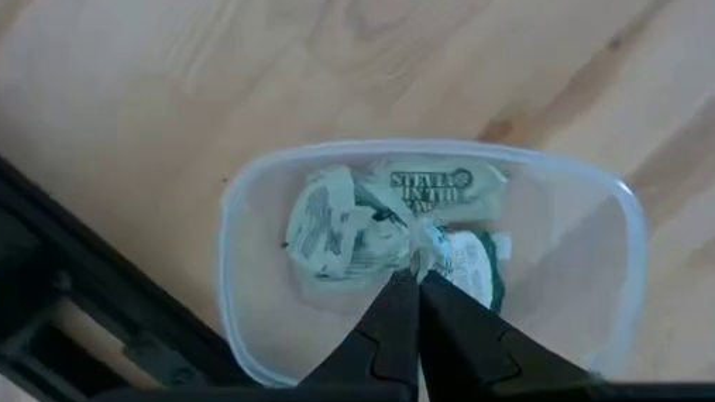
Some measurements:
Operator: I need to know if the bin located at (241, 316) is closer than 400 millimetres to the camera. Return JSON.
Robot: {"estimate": true}
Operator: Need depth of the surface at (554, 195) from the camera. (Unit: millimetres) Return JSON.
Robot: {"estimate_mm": 195}
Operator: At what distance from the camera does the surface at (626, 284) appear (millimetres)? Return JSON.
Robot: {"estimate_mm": 204}
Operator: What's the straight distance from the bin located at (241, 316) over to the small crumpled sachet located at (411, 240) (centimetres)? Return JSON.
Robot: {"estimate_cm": 9.0}
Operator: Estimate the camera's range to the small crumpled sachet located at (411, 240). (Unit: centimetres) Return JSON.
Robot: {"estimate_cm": 19.1}
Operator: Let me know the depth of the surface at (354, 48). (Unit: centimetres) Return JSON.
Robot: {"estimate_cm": 18.6}
